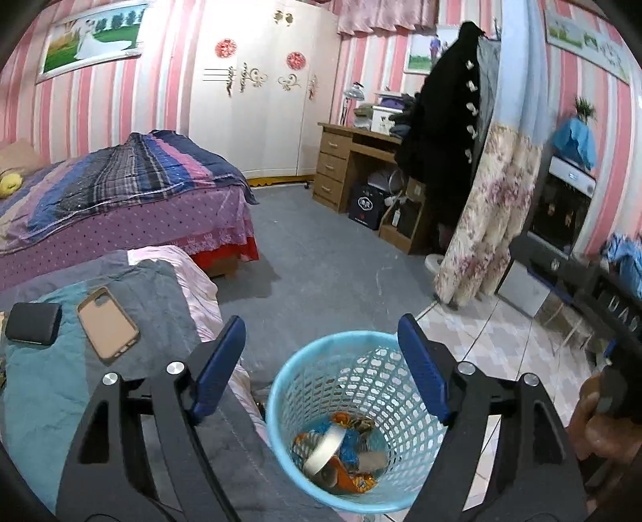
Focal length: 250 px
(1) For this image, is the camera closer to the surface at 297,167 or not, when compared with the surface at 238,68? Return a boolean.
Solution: False
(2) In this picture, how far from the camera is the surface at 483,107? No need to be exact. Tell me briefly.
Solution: 3 feet from the camera.
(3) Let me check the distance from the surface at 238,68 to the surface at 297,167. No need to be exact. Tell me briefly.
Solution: Approximately 4 feet.
